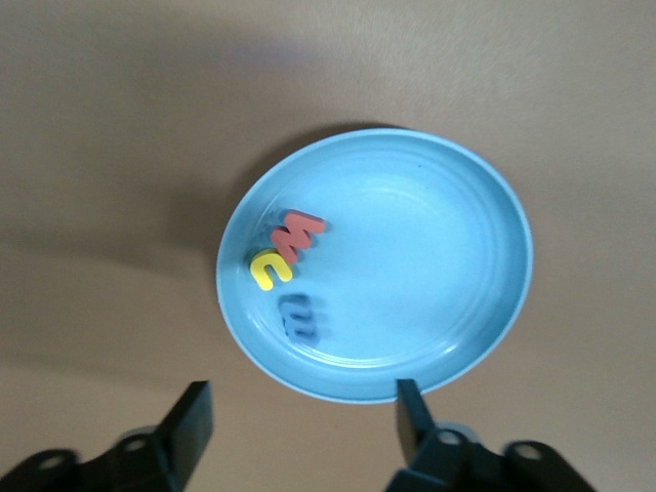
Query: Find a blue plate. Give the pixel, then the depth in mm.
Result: (x=431, y=267), 266 mm
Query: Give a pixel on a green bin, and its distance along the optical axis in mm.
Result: not found
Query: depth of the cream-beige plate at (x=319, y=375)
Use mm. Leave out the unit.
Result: not found
